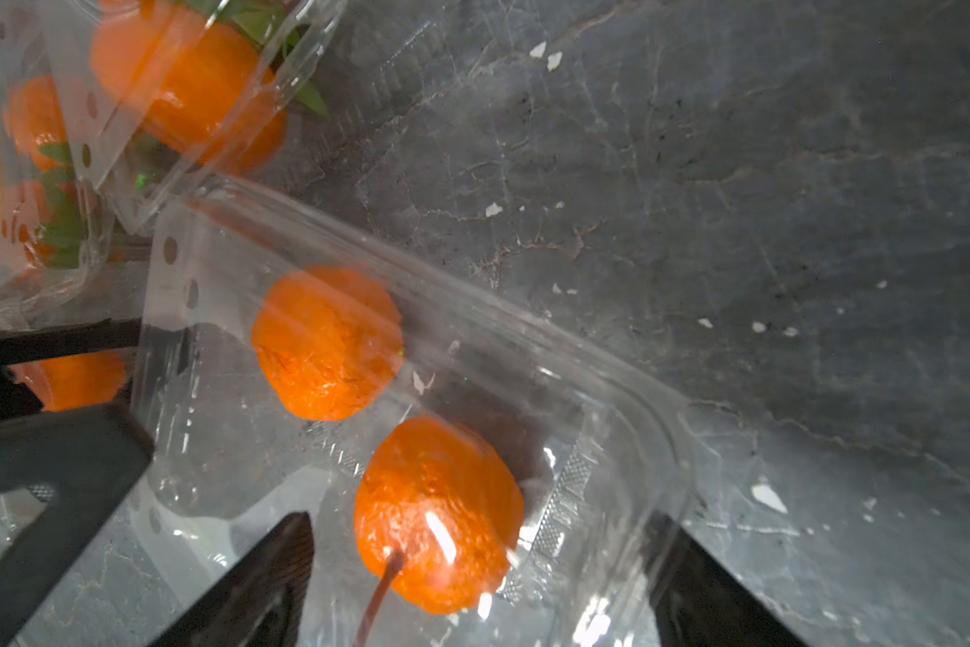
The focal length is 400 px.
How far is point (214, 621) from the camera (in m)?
0.061
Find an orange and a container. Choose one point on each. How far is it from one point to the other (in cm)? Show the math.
Orange: at (438, 510), depth ≈ 12.6 cm
Container: at (582, 426), depth ≈ 14.0 cm
Difference across the image ≈ 5.3 cm
Depth difference = 14.0 - 12.6 = 1.4 cm
Distance = sqrt(difference across the image^2 + depth difference^2) = sqrt(5.3^2 + 1.4^2) = 5.5 cm
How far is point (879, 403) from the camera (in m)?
0.104
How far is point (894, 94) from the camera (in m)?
0.100
